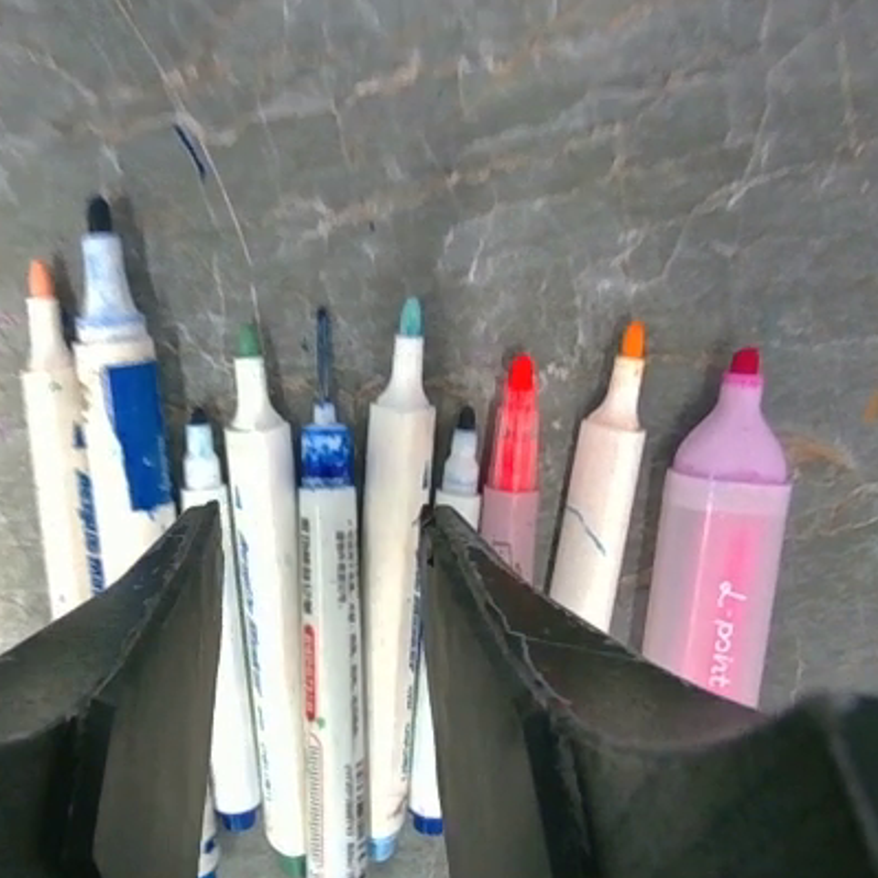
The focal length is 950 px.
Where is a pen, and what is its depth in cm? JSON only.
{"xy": [397, 458], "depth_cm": 18.2}
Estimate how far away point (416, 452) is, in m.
0.182
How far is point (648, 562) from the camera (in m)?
0.194
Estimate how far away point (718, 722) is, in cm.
6.7
